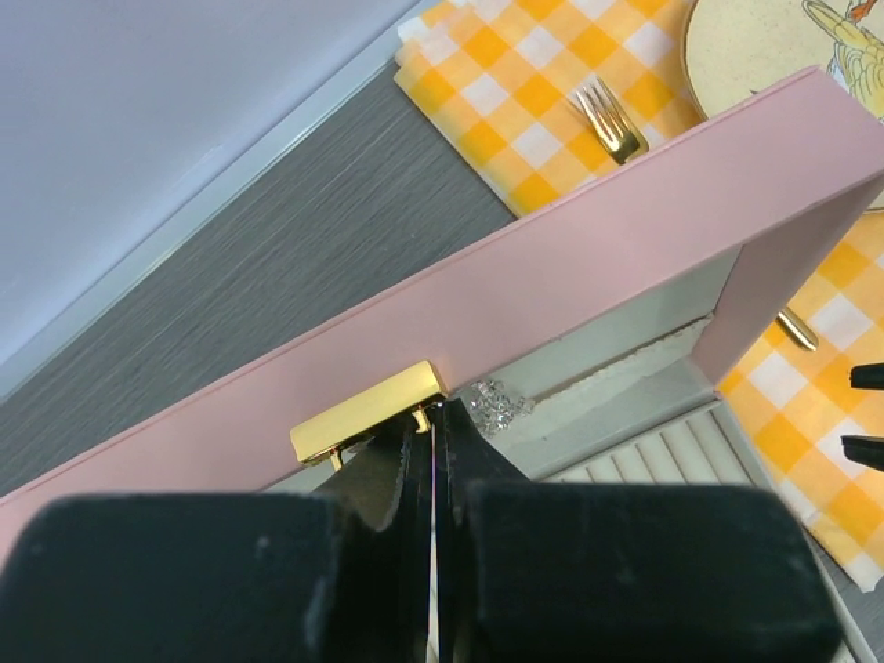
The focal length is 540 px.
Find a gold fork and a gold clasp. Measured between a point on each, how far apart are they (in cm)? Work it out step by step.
Gold fork: pixel (622, 138), depth ≈ 34.8 cm
Gold clasp: pixel (323, 435), depth ≈ 10.6 cm
Offset across the image ≈ 20.2 cm
Depth offset = 34.8 − 10.6 = 24.2 cm
Total distance = √(offset across the image² + depth offset²) = √(20.2² + 24.2²) = 31.5 cm
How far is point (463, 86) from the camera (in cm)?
37.1
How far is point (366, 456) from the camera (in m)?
0.09
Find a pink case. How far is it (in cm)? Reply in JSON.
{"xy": [771, 178], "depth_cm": 10.4}
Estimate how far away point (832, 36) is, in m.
0.33
